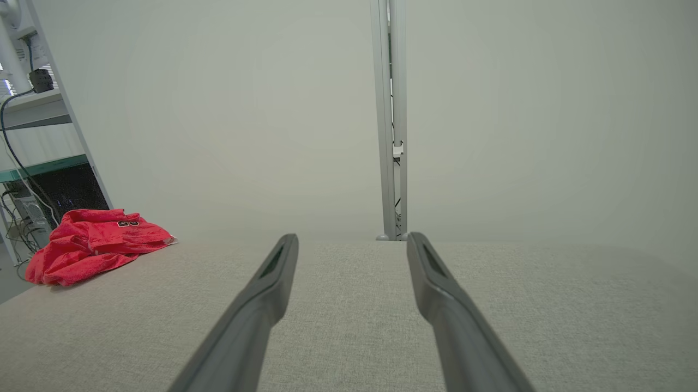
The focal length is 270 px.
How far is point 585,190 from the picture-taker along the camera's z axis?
60.5 centimetres

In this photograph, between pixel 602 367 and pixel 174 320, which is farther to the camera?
pixel 174 320

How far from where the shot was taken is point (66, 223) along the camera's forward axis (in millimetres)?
466

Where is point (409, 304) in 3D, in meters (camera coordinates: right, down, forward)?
(0.070, 0.125, 0.303)

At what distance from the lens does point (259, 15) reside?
0.628 m

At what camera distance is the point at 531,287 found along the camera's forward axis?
1.038 ft

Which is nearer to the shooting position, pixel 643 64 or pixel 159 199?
pixel 643 64

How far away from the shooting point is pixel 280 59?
2.147ft

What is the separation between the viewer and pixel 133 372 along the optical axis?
0.249 m

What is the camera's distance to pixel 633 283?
0.309 metres

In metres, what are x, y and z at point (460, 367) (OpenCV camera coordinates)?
(0.026, 0.039, 0.060)

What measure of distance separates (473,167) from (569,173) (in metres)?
0.209

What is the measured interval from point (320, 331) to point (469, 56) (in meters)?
0.610

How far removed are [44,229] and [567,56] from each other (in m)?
2.263

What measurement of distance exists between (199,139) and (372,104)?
1.670 feet

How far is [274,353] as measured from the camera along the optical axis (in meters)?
0.255

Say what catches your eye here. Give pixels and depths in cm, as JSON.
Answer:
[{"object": "garment", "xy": [92, 242], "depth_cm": 46.2}]

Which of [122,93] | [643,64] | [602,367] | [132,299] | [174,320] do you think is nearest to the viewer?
[602,367]
